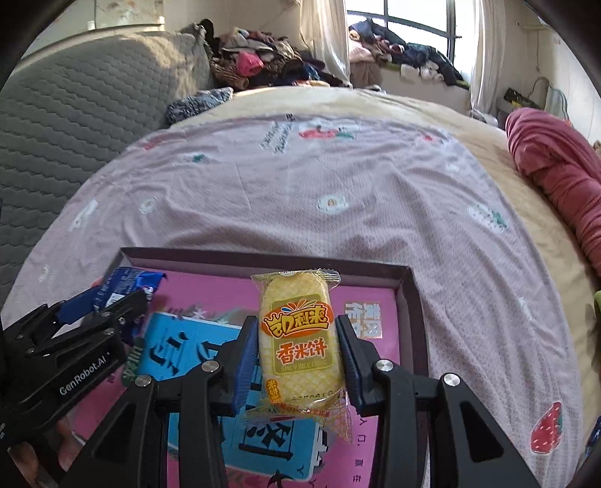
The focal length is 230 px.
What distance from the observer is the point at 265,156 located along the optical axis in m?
0.358

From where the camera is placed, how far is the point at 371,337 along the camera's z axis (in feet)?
0.556

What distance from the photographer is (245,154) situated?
370mm

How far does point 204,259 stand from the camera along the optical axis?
8.20 inches

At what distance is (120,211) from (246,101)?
2.704 ft

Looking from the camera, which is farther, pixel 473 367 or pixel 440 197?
pixel 440 197

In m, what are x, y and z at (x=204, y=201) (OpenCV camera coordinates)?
(-0.125, -0.082, 0.284)

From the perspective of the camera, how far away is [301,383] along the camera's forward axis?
0.089 metres

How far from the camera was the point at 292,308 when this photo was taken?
0.117m

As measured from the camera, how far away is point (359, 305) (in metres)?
0.187

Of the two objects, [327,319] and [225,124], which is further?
[225,124]

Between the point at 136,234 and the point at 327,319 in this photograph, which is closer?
the point at 327,319

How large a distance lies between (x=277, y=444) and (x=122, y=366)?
15.9 cm

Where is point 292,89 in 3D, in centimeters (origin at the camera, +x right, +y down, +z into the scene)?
(-3.5, -93.0, 98.1)

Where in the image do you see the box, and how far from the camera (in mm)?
[183,338], 176 mm

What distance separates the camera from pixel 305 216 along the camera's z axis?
25.3 centimetres

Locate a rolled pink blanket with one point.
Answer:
(556, 180)

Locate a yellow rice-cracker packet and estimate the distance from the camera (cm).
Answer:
[299,334], 10.6 cm

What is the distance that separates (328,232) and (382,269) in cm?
7.6

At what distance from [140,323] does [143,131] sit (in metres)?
0.887
